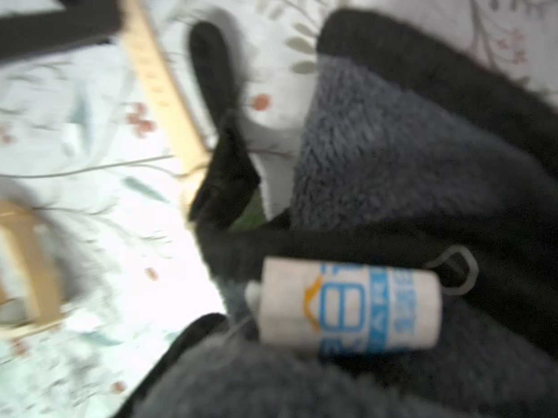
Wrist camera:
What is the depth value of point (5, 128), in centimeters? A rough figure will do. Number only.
18

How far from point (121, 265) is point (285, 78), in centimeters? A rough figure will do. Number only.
12

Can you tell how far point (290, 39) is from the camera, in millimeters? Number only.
108

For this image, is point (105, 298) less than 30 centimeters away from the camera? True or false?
true

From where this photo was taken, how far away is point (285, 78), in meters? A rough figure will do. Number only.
0.11

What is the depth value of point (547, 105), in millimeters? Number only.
71

